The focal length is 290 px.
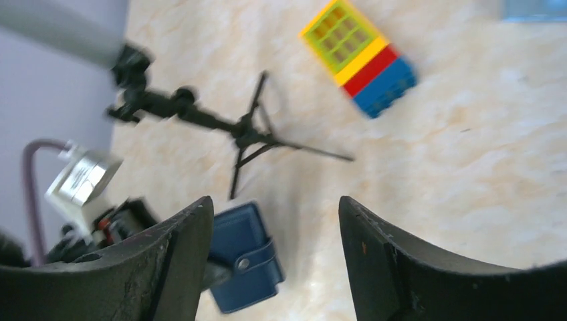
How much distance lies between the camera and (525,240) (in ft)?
0.772

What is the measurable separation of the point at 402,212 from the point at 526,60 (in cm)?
17.3

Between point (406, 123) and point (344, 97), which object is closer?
point (406, 123)

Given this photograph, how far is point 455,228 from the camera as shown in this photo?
264 millimetres

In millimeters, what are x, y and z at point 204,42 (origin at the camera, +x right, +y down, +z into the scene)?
(-140, -213, 511)

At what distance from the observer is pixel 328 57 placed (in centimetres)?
32.6

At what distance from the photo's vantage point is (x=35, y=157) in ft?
1.902

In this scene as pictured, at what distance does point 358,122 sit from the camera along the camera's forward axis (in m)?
0.330

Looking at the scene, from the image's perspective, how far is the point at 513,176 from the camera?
24.5 centimetres

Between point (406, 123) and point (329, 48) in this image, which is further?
point (329, 48)

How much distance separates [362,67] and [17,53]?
66.7cm

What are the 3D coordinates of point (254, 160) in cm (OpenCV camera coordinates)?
(-4.1, -0.3, 41.0)

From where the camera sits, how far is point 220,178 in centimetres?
44.2

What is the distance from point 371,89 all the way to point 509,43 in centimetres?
12.6

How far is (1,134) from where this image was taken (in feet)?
1.767

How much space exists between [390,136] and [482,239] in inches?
4.98

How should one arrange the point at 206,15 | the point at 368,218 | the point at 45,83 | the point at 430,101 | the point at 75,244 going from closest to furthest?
1. the point at 368,218
2. the point at 75,244
3. the point at 430,101
4. the point at 206,15
5. the point at 45,83
